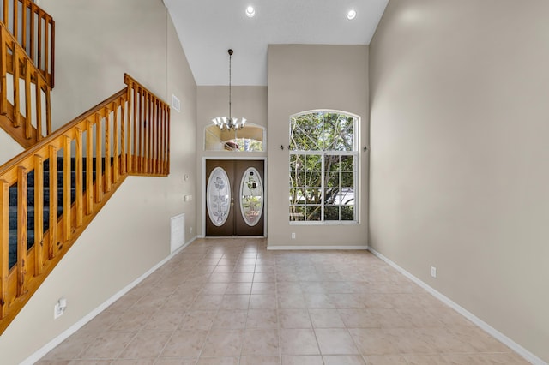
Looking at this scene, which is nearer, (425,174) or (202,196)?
(425,174)

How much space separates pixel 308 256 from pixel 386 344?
8.22 feet

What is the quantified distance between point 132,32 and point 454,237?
5.30m

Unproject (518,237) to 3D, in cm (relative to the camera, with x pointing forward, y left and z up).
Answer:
(204, -205, -46)

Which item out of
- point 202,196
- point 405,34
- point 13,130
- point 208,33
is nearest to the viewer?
point 13,130

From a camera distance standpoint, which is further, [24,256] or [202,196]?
[202,196]

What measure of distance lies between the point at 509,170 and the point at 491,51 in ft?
3.75

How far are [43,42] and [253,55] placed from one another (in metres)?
3.46

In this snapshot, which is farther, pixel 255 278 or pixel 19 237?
pixel 255 278

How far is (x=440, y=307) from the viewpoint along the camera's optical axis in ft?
9.01

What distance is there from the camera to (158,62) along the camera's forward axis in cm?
425

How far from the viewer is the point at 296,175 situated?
5234 millimetres

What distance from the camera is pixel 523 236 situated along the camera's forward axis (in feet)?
6.54

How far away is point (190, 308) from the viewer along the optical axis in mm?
2697

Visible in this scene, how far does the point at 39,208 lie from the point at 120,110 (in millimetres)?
1831

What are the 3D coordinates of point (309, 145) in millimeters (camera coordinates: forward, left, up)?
(5285, -758, 814)

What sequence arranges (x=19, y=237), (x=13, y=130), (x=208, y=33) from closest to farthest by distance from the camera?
(x=19, y=237) < (x=13, y=130) < (x=208, y=33)

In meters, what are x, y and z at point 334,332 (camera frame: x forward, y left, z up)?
(2.25, -0.56, -1.40)

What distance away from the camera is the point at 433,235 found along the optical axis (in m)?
3.04

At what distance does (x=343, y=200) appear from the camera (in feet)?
17.0

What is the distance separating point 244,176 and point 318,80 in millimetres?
2875

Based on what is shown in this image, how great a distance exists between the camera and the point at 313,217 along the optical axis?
17.1ft

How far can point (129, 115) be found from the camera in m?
3.09
